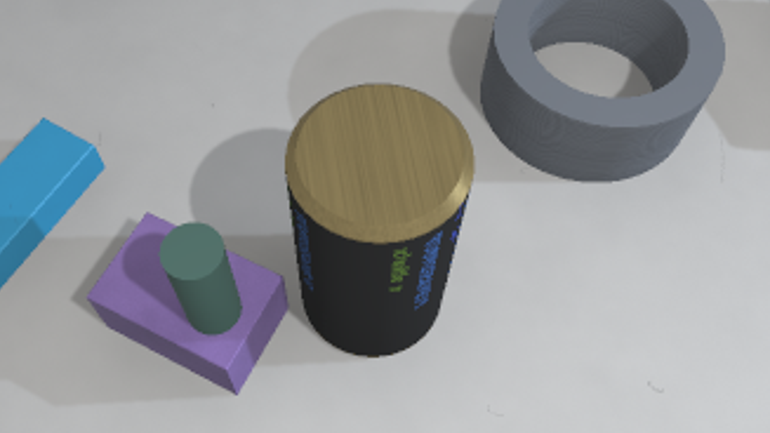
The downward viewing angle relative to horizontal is 61°.
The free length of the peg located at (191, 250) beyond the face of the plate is 0.056 m.
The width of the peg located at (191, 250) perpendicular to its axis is 0.024 m.
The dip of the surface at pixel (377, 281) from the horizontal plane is 90°.
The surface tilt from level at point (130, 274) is 0°.
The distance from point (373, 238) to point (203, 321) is 0.095 m.
